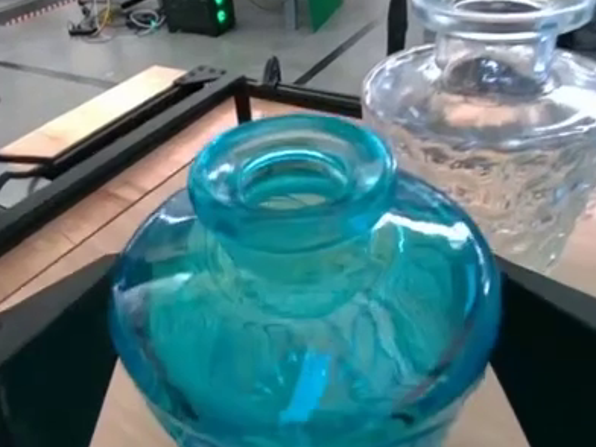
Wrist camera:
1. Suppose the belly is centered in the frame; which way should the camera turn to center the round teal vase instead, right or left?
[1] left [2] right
[2] right
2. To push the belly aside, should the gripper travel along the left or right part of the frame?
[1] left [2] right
[1] left
